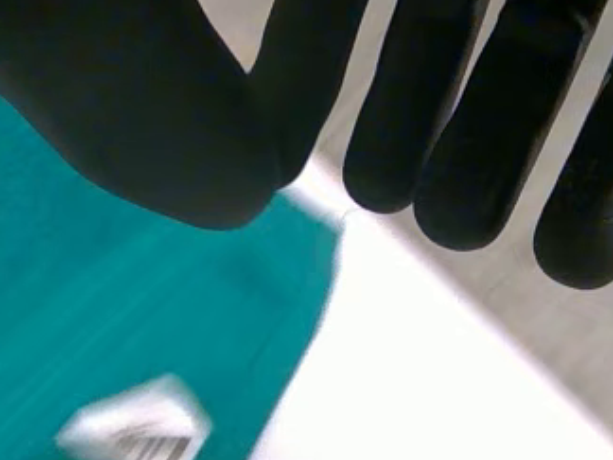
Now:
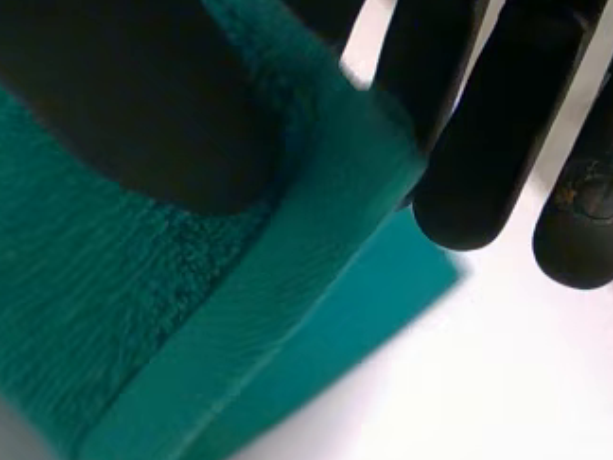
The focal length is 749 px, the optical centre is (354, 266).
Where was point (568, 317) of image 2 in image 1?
out of view
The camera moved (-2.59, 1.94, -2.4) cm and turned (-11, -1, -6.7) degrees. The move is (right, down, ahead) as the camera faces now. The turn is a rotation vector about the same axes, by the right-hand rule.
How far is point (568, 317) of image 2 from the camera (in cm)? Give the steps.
In image 1: out of view, so can't triangulate
Depth by eye ≈ 52.7 cm
